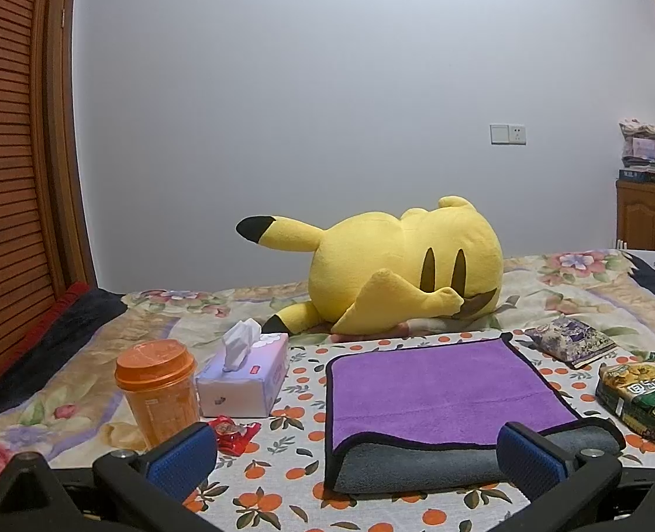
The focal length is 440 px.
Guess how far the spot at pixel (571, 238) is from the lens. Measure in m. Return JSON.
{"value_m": 1.84}

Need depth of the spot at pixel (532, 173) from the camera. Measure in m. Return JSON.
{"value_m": 1.79}

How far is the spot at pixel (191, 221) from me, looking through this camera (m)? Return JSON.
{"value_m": 1.88}

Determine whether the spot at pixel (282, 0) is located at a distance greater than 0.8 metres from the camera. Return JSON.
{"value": true}

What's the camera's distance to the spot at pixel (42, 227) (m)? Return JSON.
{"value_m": 0.85}

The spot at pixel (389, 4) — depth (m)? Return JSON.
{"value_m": 1.67}

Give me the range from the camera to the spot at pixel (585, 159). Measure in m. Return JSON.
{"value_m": 1.76}

